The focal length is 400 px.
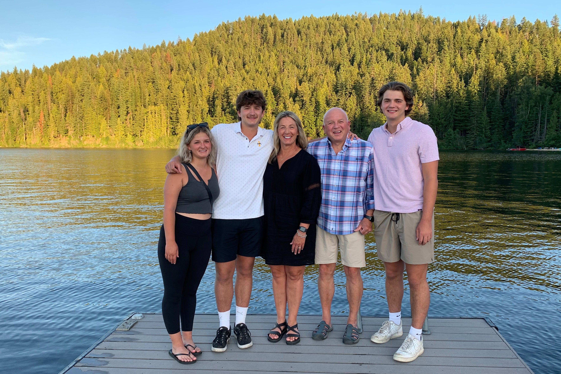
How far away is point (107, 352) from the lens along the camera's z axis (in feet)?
12.7

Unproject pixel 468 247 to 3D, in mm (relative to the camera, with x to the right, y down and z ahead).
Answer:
(5457, 1747, 11531)

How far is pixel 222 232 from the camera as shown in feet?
12.9

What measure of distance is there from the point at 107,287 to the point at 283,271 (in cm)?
568

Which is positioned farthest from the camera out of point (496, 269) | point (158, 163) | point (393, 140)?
point (158, 163)

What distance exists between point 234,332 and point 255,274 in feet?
16.9

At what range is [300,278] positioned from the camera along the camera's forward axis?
4176 mm

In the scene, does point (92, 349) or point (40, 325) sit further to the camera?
point (40, 325)

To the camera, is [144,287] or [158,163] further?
[158,163]

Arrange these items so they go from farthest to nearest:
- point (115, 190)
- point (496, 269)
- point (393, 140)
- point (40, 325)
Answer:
point (115, 190), point (496, 269), point (40, 325), point (393, 140)

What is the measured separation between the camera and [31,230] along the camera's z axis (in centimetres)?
1399

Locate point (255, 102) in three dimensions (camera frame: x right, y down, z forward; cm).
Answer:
(-25, -85, 399)

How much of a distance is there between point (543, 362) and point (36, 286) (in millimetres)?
9187

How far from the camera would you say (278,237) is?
4039mm

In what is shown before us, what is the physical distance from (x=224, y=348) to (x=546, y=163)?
45.8 metres

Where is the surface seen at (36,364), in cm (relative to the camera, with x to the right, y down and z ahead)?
(-332, 242, 540)

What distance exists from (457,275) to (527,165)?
118ft

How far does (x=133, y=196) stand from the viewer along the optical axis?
869 inches

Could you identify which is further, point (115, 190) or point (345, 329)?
point (115, 190)

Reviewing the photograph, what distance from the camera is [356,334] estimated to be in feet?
13.3

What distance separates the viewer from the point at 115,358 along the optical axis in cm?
377

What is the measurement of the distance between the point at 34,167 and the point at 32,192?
2032 cm

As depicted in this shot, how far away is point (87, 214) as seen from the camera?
16.9 metres
